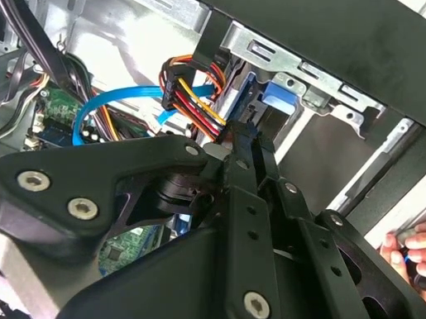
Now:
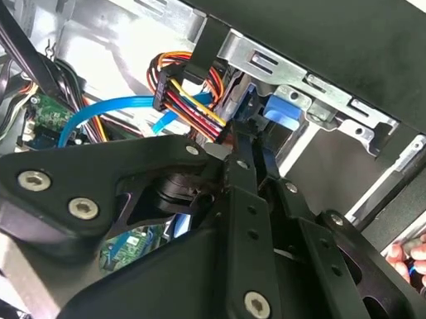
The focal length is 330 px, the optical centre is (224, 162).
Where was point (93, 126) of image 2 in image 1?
[101, 116]
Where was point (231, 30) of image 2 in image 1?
[233, 22]
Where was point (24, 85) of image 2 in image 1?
[35, 79]
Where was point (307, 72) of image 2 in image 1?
[301, 60]
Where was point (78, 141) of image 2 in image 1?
[86, 133]
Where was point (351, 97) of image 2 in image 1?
[342, 82]
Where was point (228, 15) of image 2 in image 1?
[230, 6]
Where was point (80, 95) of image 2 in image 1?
[89, 87]
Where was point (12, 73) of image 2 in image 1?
[25, 67]
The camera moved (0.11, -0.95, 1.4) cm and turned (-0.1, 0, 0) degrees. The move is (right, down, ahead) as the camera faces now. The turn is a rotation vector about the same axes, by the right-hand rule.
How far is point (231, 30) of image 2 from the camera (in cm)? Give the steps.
In image 1: (233, 22)
Lens distortion: small
Corrected for the turn = (233, 22) rotated by (0.1, 0, 0) degrees = (233, 21)
Disparity in y = 21 - 30 = -9 px, too small to triangulate
Depth ~ 12.3 cm
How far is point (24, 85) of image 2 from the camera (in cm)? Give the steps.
In image 1: (35, 79)
Lens distortion: small
Corrected for the turn = (35, 79) rotated by (0.1, 0, 0) degrees = (35, 78)
Disparity in x = 35 - 24 = 11 px
Pixels from centre = 35 - 224 = -189 px
Depth = (focal length * move right - pixels from centre * move ahead) / disparity = (330 * 0.11 - (-189) * 1.4) / 11 = (36.3 - (-264.6)) / 11 = 300.9 / 11 = 27.4 cm
